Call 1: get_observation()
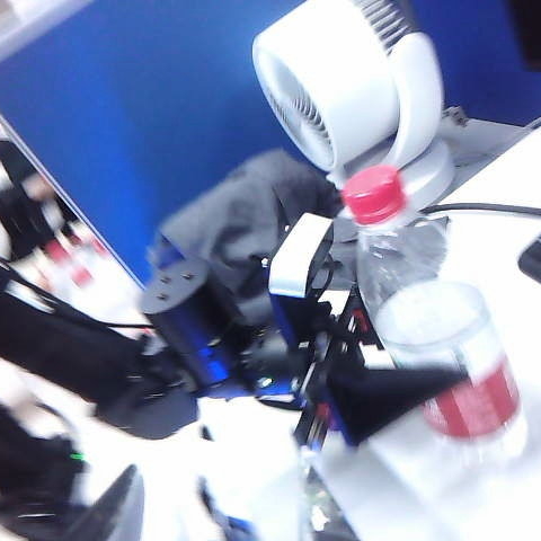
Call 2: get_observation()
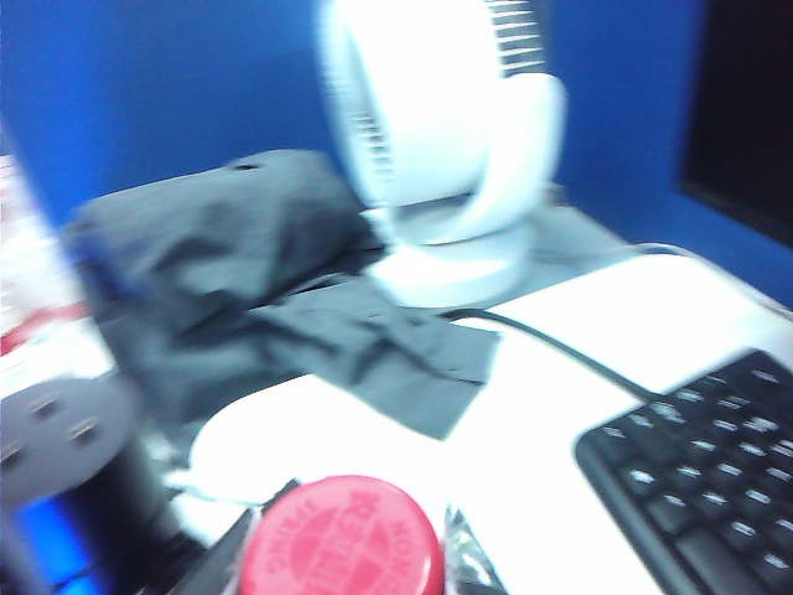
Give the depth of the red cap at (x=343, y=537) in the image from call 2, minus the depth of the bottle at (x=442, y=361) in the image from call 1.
-17.9 cm
